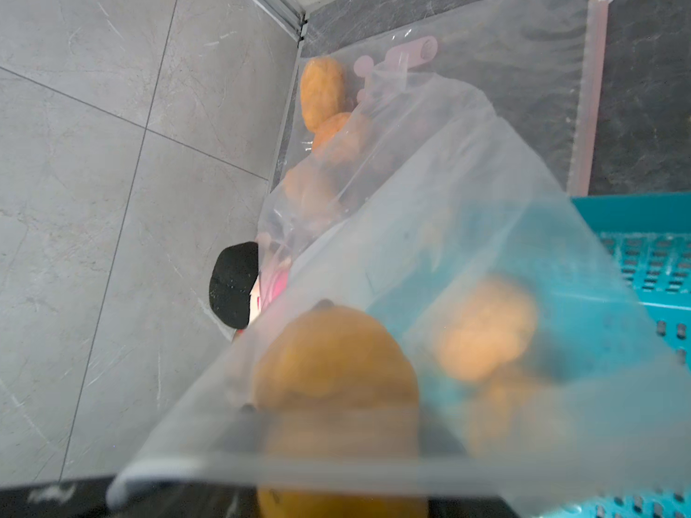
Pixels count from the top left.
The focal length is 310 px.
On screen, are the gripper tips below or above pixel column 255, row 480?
above
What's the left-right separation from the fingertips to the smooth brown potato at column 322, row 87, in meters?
left by 0.029
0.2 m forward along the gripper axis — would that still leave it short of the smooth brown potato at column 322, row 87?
yes
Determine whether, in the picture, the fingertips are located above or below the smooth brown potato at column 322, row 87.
below
